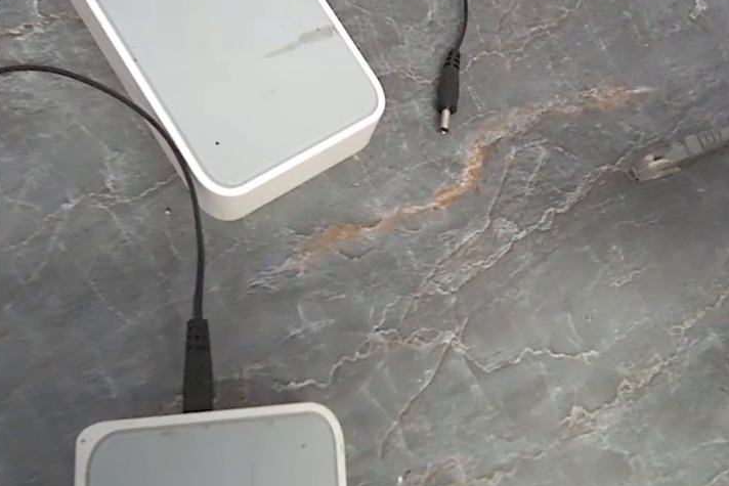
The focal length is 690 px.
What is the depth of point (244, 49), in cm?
23.0
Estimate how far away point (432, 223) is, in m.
0.259
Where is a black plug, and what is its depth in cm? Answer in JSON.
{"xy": [447, 73], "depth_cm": 27.5}
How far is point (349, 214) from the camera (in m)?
0.249
